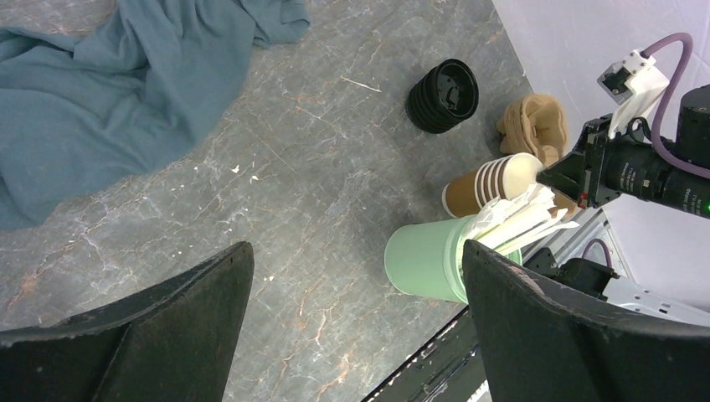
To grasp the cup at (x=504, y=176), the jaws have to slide right.
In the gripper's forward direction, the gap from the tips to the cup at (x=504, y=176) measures 238mm.
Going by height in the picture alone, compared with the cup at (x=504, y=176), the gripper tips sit lower.
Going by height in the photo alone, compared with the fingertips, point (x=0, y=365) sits lower.
